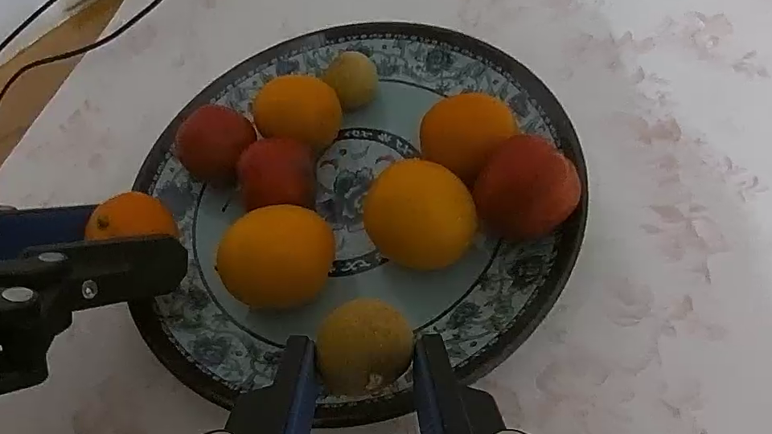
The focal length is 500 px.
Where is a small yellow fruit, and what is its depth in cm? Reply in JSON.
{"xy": [364, 345], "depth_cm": 10.8}
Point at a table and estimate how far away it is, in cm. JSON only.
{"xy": [768, 206], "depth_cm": 15.1}
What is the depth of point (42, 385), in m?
0.17
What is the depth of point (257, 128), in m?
0.19
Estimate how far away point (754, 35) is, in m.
0.20
